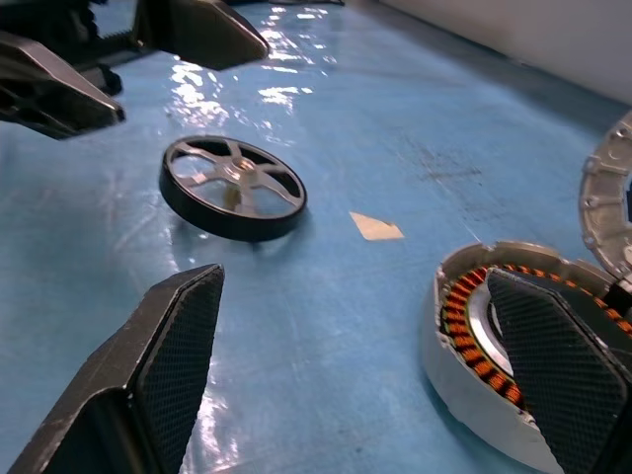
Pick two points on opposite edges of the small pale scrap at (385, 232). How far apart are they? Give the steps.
Real span ≈ 2.8 cm
Edges: (356, 224), (401, 237)
Span in pixels = √((401 - 356)² + (237 - 224)²) = 47 px
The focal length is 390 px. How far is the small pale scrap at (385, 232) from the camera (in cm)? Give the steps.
Distance = focal length · real span / span in pixels = 390 · 2.8 / 47 = 23.2 cm
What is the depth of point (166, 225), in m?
0.230
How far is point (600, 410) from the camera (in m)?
0.065
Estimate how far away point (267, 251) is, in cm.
21.8
